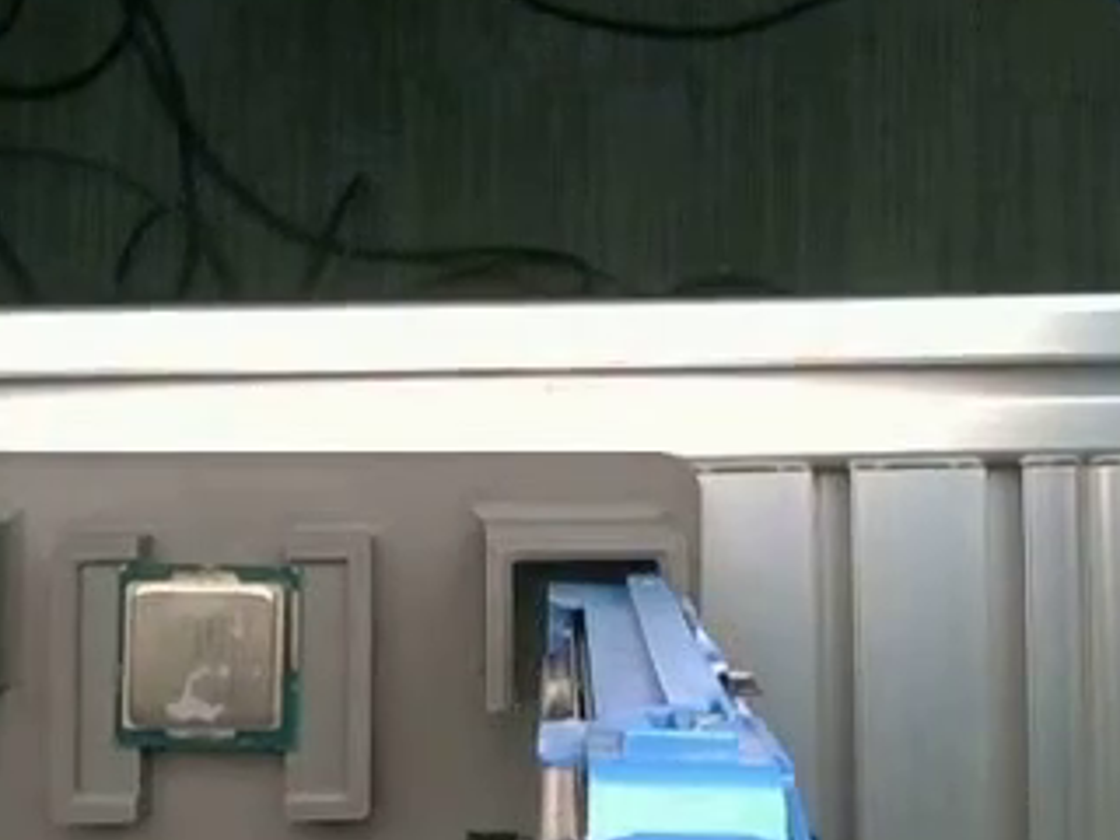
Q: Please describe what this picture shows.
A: A silver-topped chip with a green edge sits in a grey plastic holder on a metal surface, with a blue part beside it and black cables against a dark background above.
Q: How wide does the square silver processor chip seen at column 211, row 659 measure? Answer in a sentence.
A: Edge to edge, the square silver processor chip seen at column 211, row 659 spans 0.033 metres.
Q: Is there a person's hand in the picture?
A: No, no hand is visible.
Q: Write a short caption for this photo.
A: A square chip rests in a grey holder near a blue mechanical part.
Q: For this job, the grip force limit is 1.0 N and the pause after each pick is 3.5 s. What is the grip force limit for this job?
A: The grip force limit is 1.0 N.
